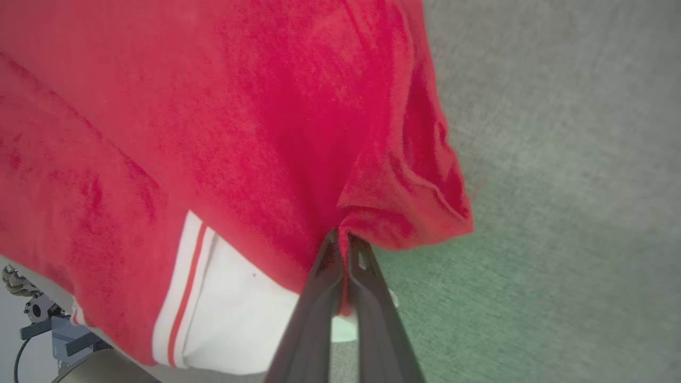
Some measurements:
Please determine whether the spot at (405, 86) is closer to the camera than the spot at (80, 223).
1) Yes 2) No
Answer: 1
Which one is closer up, the spot at (580, 170) or the spot at (121, 71)?
1) the spot at (121, 71) 2) the spot at (580, 170)
Answer: 2
What's the distance to the spot at (425, 169) from the camera position?
1) 3.7 inches 2) 7.6 inches
Answer: 1
how far apart the spot at (566, 35) and the spot at (425, 169)
1) 4.1 inches 2) 1.9 inches 3) 2.7 inches 4) 1.2 inches
Answer: 3
does the spot at (498, 321) sit further than 8 inches away from the lens
1) Yes 2) No
Answer: 2
